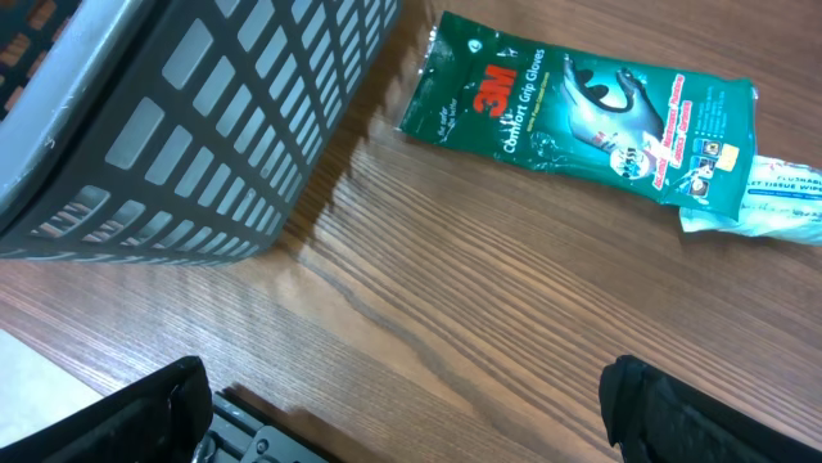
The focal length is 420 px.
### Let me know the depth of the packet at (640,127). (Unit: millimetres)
The depth is 370 millimetres.

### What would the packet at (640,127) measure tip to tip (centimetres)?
Approximately 30.0 centimetres.

